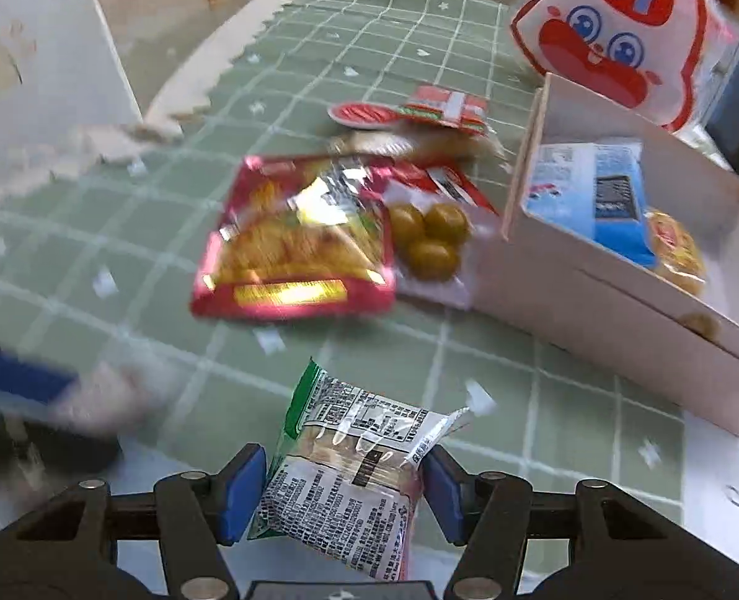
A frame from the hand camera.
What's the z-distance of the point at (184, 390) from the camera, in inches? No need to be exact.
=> 8 in
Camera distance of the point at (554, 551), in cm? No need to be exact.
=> 16 cm
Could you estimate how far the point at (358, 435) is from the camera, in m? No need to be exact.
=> 0.13 m
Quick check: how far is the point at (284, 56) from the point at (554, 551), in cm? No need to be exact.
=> 46 cm
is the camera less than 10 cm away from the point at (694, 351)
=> no
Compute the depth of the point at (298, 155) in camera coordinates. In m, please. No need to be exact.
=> 0.30 m
